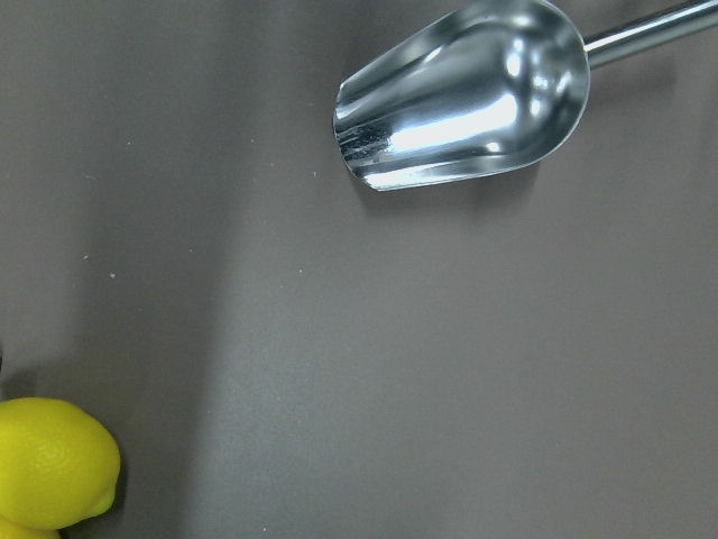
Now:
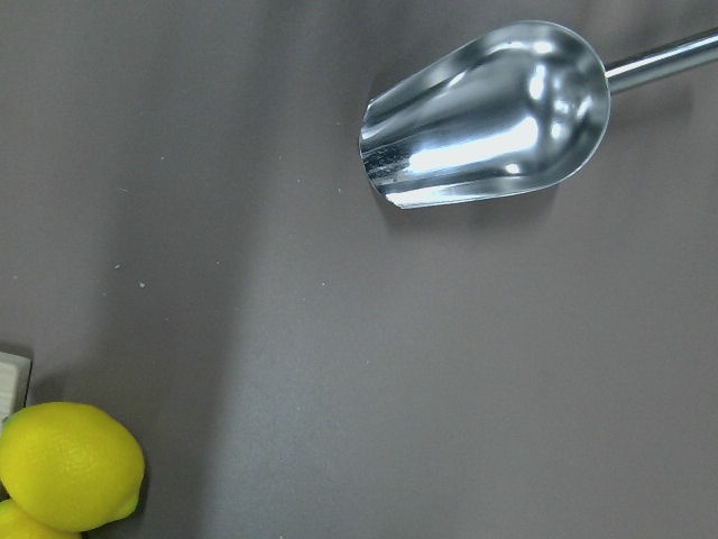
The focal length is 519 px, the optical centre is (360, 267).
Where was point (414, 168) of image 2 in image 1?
[391, 149]
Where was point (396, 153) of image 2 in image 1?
[372, 134]
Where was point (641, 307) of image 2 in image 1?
[625, 287]
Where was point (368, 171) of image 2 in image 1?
[344, 153]
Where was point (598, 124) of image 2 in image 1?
[578, 99]
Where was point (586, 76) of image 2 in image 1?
[565, 50]
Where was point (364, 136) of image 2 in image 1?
[338, 116]
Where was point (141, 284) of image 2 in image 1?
[112, 275]
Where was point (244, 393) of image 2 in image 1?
[222, 384]
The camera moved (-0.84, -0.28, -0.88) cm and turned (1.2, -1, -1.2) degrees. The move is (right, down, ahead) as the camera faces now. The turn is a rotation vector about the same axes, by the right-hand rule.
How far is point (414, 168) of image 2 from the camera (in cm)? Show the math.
Match in image 1: (391, 149)
Lens distortion: small
Without the rotation = (391, 149) rotated by (-1.2, 1, 1.2) degrees = (402, 161)
Disparity in x = 402 - 414 = -12 px
Pixels from centre = 402 - 360 = 42 px
Depth = (focal length * move right - pixels from centre * move ahead) / disparity = (519 * (-0.84) - 42 * (-0.88)) / (-12) = (-435.96 - (-36.96)) / (-12) = -399 / (-12) = 33.2 cm
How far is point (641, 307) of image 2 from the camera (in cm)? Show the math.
Match in image 1: (625, 287)
Lens distortion: small
Without the rotation = (625, 287) rotated by (-1.2, 1, 1.2) degrees = (636, 304)
Disparity in x = 636 - 641 = -5 px, too small to triangulate
Estimated depth: about 36.1 cm
